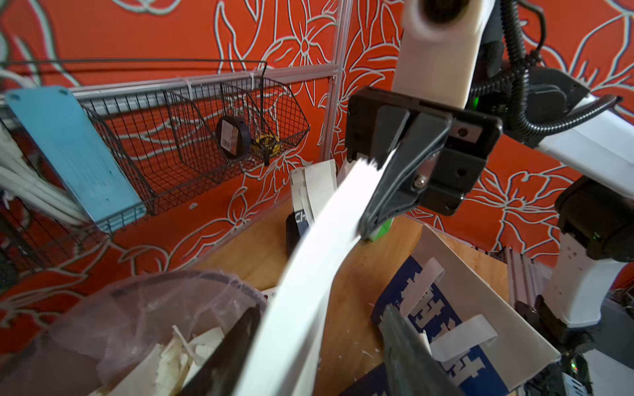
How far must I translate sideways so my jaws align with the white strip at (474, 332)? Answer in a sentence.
The sideways correction needed to align the end effector with the white strip at (474, 332) is 19.9cm right.
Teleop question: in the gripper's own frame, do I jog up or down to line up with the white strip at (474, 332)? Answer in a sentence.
For pointing at the white strip at (474, 332), the required vertical shift in the gripper frame is down.
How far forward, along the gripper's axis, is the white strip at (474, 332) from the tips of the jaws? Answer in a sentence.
The approach depth from the fingertips to the white strip at (474, 332) is about 11.7cm.
